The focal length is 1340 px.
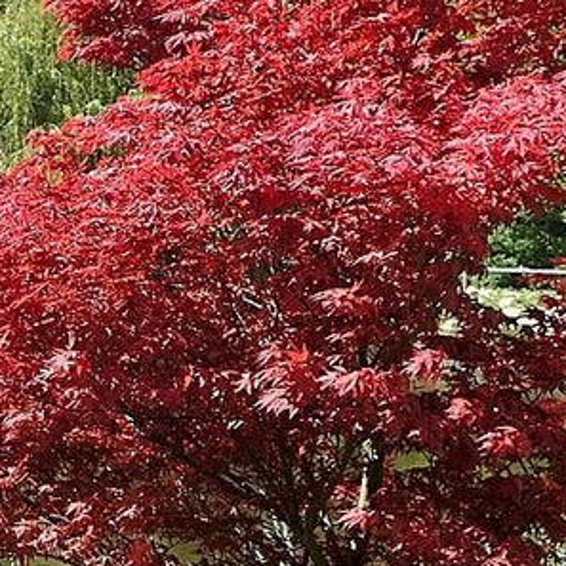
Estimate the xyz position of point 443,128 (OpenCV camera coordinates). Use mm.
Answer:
(379, -363, 3199)

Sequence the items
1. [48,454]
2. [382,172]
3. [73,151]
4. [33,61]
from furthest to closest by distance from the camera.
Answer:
[33,61], [73,151], [48,454], [382,172]

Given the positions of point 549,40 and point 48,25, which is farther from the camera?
point 48,25

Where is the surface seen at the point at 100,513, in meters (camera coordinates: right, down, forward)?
(-0.43, 0.55, 3.15)

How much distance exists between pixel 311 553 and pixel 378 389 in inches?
31.0

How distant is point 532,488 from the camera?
10.4ft

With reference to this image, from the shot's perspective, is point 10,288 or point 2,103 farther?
point 2,103

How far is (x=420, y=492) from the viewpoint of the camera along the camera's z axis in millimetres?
3279

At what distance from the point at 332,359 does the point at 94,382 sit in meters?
0.52

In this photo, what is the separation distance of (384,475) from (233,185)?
0.96 metres

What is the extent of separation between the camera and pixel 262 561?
3.45m

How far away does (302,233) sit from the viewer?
299 centimetres

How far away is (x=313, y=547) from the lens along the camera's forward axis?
3.40m

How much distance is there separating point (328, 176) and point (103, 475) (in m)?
1.00

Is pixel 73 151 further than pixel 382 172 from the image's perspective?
Yes

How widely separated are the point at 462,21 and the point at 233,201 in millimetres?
992

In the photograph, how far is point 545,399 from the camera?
340 cm

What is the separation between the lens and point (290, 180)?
2.87 metres

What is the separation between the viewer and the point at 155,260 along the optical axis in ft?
9.71

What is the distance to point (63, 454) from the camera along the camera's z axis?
324 cm

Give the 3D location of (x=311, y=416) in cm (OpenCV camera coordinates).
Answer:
(7, 31, 314)

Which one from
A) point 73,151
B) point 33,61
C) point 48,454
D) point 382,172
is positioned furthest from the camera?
point 33,61

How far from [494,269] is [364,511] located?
16.7 metres
